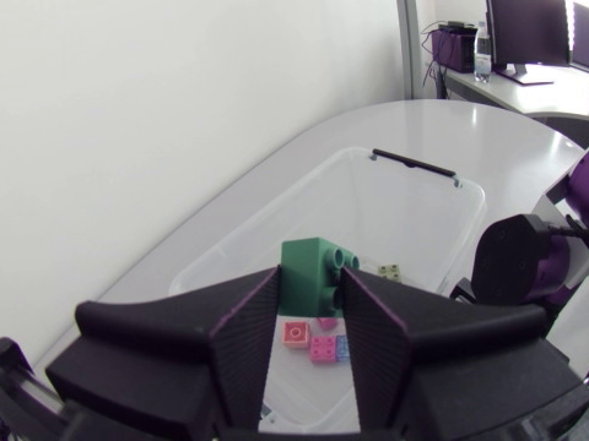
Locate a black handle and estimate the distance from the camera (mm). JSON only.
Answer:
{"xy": [417, 164], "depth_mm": 279}

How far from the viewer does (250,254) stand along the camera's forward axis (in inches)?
11.29

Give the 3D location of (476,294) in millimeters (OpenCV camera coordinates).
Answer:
(126, 55, 160)

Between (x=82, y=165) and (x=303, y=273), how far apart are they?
50.2 cm

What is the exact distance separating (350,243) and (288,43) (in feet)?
1.942

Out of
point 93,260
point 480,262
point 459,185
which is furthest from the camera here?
point 93,260

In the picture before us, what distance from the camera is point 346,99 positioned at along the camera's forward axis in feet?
3.128

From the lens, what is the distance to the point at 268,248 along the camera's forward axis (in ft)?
0.982

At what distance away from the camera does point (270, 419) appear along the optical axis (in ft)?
0.906

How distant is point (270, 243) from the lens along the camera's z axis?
0.301 meters

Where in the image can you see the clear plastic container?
[421,195]

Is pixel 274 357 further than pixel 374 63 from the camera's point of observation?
No

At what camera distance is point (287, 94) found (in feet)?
2.397

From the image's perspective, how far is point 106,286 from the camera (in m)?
0.495

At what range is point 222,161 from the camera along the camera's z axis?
64.6cm

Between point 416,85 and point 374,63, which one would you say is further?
point 374,63

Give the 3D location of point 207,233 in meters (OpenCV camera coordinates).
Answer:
(-0.180, 0.028, 0.561)

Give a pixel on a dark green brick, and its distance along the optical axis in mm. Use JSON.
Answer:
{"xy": [318, 272], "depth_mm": 101}

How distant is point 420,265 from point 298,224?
0.625ft

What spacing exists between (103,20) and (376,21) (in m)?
1.072
